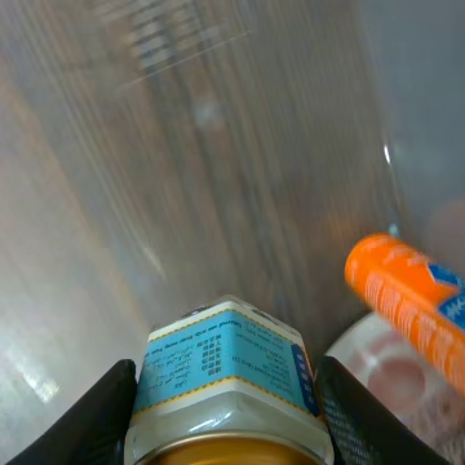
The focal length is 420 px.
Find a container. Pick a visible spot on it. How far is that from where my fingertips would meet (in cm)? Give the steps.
Where the fingertips would meet: at (227, 382), depth ≈ 9.5 cm
Container: at (225, 406), depth ≈ 7.0 cm
Forward = object depth - fingertip depth = 7.0 - 9.5 = -2.5 cm
Right of the fingertips ≈ 0.0 cm
Down from the fingertips ≈ -0.5 cm
Total distance = sqrt(forward^2 + right^2 + down^2) = sqrt((-2.5)^2 + 0.0^2 + (-0.5)^2) = 2.5 cm
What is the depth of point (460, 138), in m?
0.17
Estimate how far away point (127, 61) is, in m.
0.14
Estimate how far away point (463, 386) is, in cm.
11.8
